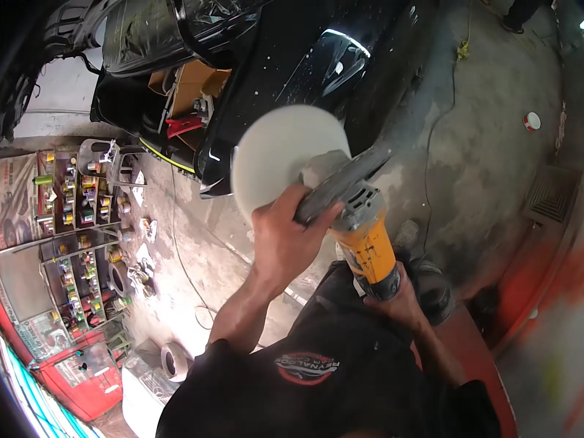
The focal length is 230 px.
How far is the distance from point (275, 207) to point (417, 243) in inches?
46.03

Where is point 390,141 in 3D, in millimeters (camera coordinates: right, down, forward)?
(583, -479, 1215)

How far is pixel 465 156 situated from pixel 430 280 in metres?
0.764

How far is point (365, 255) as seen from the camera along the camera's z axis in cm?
33.7

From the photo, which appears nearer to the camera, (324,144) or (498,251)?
(324,144)

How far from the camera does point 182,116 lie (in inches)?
37.55

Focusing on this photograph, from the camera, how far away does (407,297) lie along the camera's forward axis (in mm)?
378

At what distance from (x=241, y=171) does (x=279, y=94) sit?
146mm

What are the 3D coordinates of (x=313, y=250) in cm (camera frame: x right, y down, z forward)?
(2.3, 3.4, 23.8)

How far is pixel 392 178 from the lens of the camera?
1.206m

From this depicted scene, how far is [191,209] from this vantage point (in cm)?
187.2

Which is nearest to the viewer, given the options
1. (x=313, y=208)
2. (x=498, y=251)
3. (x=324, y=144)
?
(x=313, y=208)

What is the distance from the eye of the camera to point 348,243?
1.076ft

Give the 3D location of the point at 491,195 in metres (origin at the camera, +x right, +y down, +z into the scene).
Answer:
(1.191, -0.163, 0.955)

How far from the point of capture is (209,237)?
1785mm

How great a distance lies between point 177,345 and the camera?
279.8 cm

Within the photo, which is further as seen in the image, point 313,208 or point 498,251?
point 498,251

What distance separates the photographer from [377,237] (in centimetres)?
32.5

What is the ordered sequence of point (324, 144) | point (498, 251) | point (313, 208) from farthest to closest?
point (498, 251) → point (324, 144) → point (313, 208)

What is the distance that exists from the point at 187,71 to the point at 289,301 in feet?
5.322

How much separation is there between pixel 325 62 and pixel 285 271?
1.152 feet

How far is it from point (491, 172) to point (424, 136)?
0.488 metres
